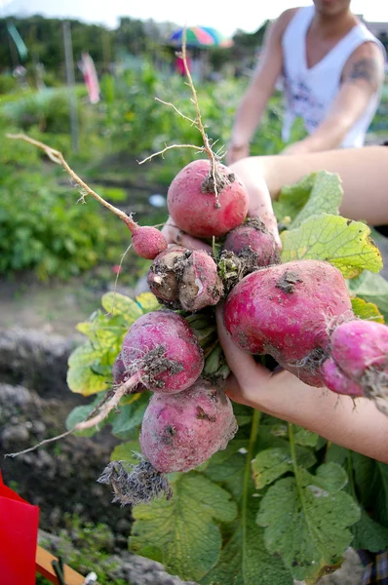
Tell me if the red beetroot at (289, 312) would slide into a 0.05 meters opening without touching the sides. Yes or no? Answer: No.
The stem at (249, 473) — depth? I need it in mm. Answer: The distance between the lens and the stem at (249, 473) is 601 millimeters.
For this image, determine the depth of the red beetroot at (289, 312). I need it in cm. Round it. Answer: The range from the camera to the red beetroot at (289, 312) is 45 centimeters.
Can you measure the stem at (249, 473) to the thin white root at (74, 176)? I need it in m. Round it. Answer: The straight-line distance between the stem at (249, 473) and the thin white root at (74, 176) is 0.29 meters.
